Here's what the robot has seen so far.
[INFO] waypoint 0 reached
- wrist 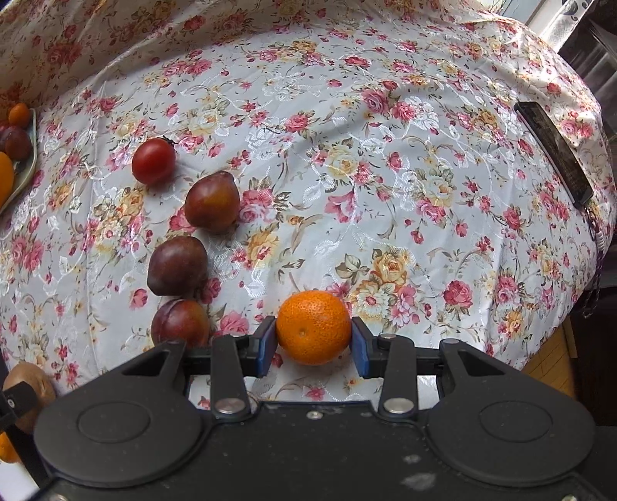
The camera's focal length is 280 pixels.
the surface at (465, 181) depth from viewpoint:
22.4 cm.
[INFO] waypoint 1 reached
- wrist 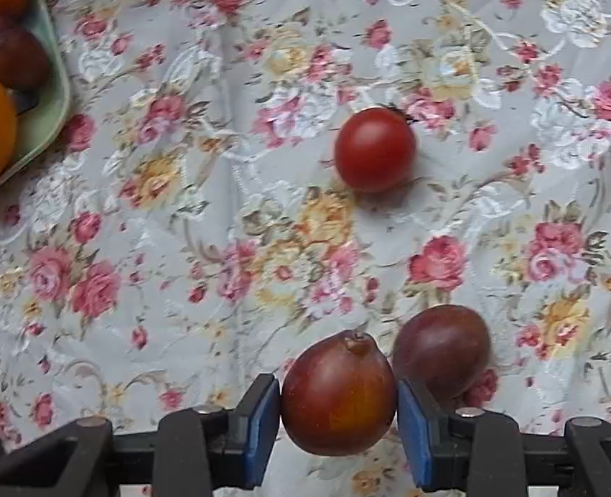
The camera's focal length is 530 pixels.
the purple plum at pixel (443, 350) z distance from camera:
17.9 cm.
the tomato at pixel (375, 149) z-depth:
20.3 cm.
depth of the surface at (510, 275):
20.6 cm.
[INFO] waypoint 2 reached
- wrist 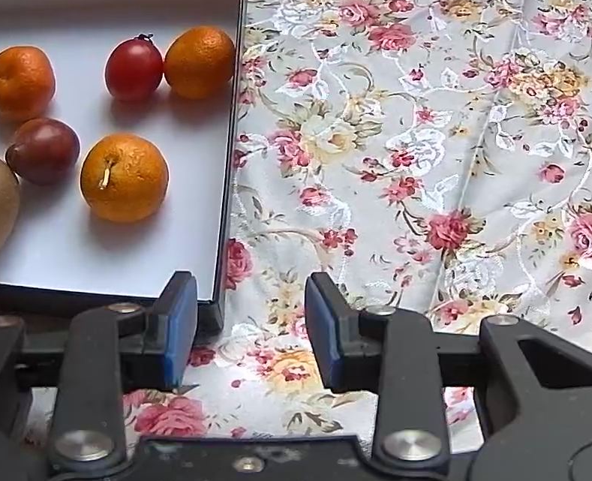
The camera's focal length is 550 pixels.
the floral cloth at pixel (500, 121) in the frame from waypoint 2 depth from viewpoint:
29.1 cm.
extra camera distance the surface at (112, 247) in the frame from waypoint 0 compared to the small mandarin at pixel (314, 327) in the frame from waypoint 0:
5.0 cm.
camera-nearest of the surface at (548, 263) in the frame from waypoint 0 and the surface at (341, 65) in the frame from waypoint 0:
The surface at (548, 263) in the frame from waypoint 0.
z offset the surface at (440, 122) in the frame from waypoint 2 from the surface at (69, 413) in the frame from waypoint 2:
22.7 cm.
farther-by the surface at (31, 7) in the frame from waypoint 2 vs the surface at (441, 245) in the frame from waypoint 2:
6.0 cm.
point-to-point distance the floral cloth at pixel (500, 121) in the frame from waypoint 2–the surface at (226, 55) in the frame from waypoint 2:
15.3 cm.
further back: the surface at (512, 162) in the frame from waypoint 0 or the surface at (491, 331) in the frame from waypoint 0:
The surface at (512, 162) in the frame from waypoint 0.
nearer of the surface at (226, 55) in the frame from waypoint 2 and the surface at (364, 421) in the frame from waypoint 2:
The surface at (364, 421) in the frame from waypoint 2.
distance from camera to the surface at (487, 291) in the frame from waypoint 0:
19.4 cm.
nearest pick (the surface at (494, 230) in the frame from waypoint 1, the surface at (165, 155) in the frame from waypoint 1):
The surface at (494, 230) in the frame from waypoint 1.
